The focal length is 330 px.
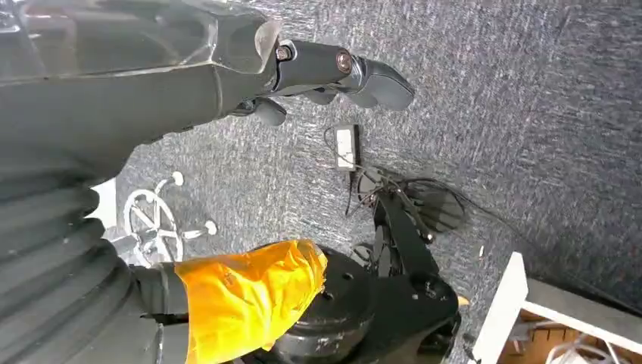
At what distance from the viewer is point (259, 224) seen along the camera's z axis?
936 mm

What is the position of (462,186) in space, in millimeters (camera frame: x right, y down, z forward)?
(279, 6, 660)

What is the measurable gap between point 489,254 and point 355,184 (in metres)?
0.320

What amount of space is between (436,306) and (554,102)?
0.457m

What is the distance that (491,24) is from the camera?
22.85 inches

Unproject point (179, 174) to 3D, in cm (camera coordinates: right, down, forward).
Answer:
(-47.2, -3.0, 104.3)

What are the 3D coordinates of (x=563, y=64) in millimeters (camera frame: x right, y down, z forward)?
(404, -202, 546)

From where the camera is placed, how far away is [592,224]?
0.572 meters

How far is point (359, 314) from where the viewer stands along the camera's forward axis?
0.230 m

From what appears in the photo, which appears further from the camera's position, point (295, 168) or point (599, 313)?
point (295, 168)

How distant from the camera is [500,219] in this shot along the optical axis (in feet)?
2.104

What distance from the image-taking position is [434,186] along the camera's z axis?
0.682m

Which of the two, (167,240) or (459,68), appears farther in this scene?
(167,240)

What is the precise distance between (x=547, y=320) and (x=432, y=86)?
19.67 inches

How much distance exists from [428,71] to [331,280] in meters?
0.533

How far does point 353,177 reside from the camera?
2.504ft

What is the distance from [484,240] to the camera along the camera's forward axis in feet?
2.176

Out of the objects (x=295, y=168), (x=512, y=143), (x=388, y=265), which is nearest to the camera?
(x=388, y=265)

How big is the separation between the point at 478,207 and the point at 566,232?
15.6cm

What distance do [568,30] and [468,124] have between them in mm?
213

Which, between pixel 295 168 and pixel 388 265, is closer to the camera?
pixel 388 265

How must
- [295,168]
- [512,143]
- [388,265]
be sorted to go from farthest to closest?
[295,168] → [512,143] → [388,265]

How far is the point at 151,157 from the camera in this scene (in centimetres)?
108.8
